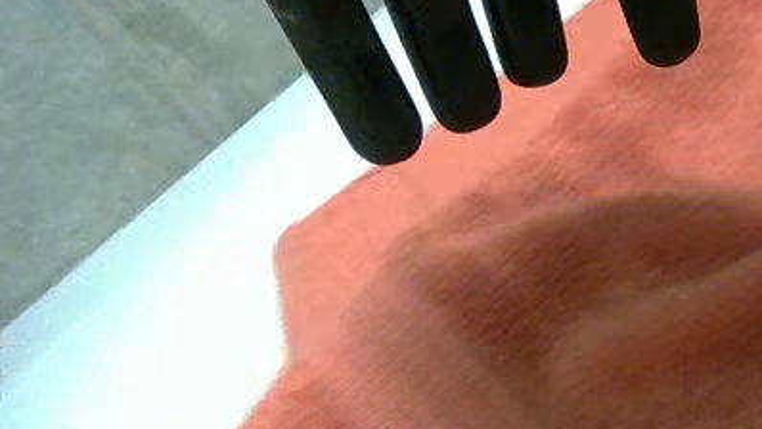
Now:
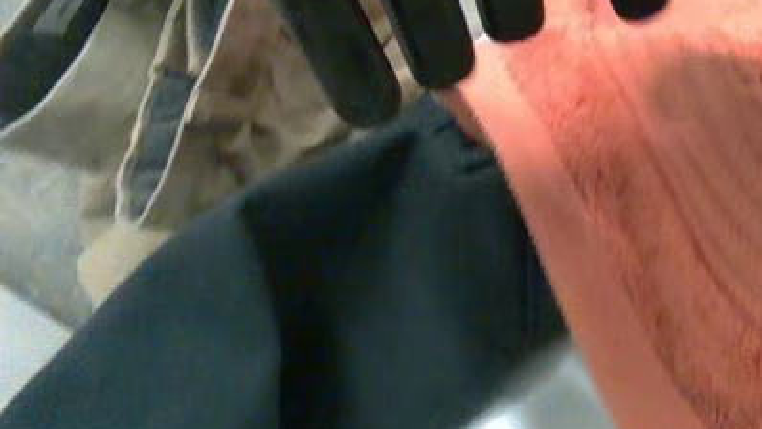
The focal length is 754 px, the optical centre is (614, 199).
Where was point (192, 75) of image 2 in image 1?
out of view
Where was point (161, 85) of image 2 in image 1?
out of view
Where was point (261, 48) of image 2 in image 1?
out of view
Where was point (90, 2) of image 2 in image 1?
out of view
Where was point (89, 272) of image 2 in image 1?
out of view
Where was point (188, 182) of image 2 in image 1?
out of view
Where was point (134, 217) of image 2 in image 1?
out of view
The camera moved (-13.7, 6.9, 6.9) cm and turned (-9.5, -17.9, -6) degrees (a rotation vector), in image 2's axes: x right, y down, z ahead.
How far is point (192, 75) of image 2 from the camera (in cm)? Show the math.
In image 1: out of view, so can't triangulate
Estimated depth ≈ 37.5 cm
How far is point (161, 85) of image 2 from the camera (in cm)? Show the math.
In image 1: out of view, so can't triangulate
Estimated depth ≈ 36.7 cm
